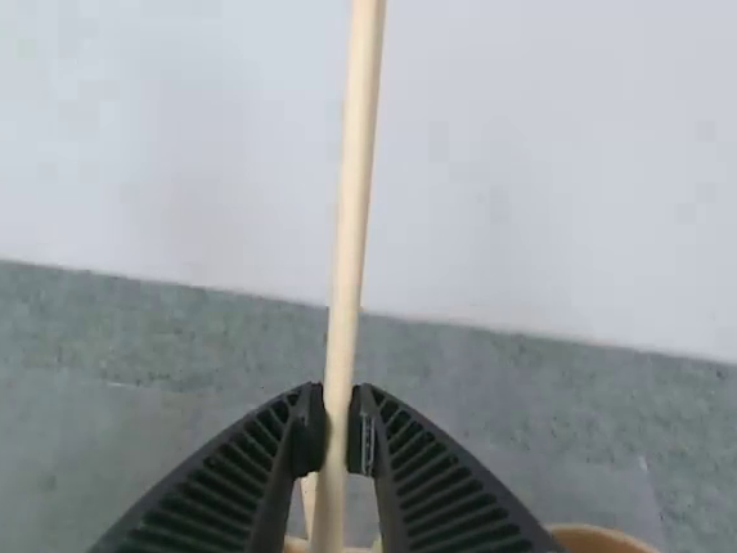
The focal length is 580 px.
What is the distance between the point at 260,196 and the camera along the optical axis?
419 millimetres

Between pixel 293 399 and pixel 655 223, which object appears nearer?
pixel 293 399

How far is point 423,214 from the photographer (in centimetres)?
41.9

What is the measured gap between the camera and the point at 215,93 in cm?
37.0

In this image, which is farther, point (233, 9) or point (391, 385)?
point (391, 385)

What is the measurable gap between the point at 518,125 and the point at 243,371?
9.80 inches

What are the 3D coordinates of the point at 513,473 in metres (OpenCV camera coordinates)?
(0.093, 0.127, 0.370)

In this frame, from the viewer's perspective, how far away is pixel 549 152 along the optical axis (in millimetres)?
380

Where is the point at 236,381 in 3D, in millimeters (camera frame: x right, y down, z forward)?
(-92, 73, 403)

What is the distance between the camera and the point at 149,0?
336 mm

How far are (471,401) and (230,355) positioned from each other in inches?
6.91

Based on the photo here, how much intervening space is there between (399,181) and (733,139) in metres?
0.21

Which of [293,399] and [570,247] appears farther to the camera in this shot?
[570,247]

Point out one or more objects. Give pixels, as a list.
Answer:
- single chopstick (347, 169)

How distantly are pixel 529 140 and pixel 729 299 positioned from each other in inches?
8.71

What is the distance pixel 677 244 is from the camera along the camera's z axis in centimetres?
42.2

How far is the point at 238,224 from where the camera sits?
437 millimetres

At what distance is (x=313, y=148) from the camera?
0.39m
